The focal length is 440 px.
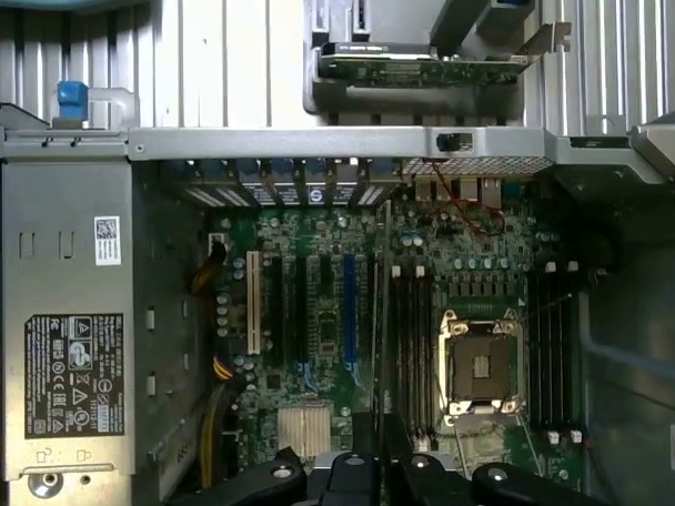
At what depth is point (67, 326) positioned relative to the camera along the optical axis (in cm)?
22.7

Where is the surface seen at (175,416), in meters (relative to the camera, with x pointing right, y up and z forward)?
(-0.109, -0.111, 0.293)

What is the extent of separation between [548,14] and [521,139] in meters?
0.27

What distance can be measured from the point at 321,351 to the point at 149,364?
16.1cm

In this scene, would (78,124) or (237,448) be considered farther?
(237,448)

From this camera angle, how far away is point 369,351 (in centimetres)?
38.0

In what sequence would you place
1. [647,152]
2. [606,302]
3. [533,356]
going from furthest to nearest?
1. [533,356]
2. [606,302]
3. [647,152]

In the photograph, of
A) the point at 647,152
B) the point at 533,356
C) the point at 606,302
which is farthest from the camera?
the point at 533,356

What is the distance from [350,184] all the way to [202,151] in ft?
0.33

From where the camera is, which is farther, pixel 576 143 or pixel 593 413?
pixel 593 413

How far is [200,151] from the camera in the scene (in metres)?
0.23

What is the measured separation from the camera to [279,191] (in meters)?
0.31

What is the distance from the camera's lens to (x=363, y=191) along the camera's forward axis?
0.31m

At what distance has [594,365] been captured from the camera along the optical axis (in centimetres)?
37.0

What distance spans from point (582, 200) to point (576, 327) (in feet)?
0.40

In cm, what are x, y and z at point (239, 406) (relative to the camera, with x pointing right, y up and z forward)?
(-8.5, -13.3, 37.5)

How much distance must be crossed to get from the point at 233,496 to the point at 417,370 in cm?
30.9

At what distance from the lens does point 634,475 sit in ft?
1.05

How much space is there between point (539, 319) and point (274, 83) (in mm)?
323

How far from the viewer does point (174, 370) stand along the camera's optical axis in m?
0.29

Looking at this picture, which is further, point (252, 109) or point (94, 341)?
point (252, 109)

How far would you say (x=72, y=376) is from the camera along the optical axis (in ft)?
0.74

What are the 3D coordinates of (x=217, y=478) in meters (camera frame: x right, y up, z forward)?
(-0.083, -0.155, 0.296)
